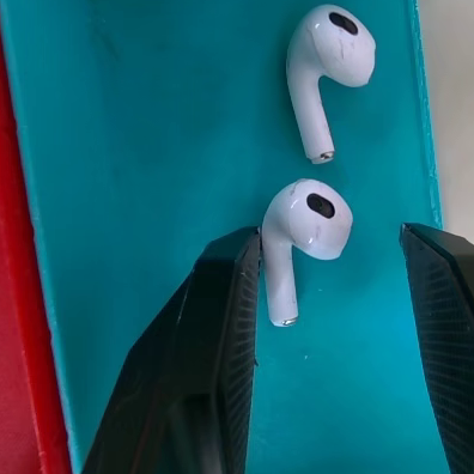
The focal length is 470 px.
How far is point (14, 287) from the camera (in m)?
0.08
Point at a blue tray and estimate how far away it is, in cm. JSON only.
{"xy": [143, 89], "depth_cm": 11.9}
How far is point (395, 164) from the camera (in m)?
0.12
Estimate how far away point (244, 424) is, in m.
0.07
